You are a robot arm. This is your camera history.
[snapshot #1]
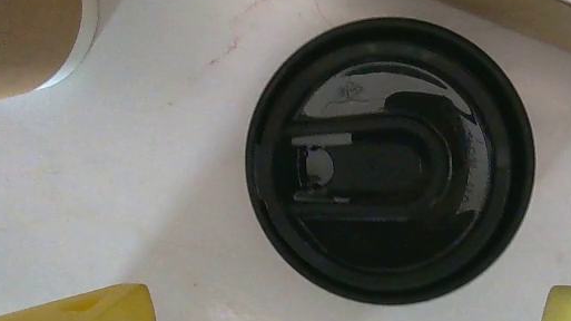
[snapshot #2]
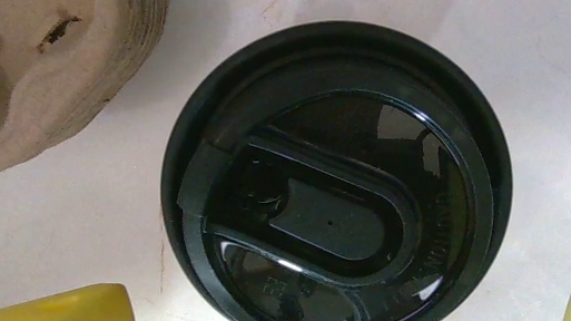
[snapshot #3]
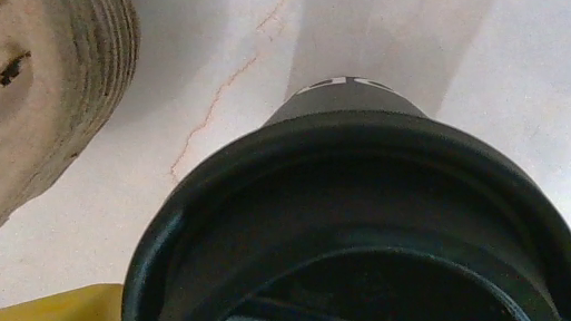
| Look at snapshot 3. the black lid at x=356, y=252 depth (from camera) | 6 centimetres |
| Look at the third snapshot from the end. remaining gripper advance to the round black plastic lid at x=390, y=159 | 5 centimetres |
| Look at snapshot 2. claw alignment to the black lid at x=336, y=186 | left by 0 centimetres / up by 2 centimetres |
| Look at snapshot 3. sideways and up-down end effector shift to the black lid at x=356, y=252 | right by 0 centimetres / up by 3 centimetres |
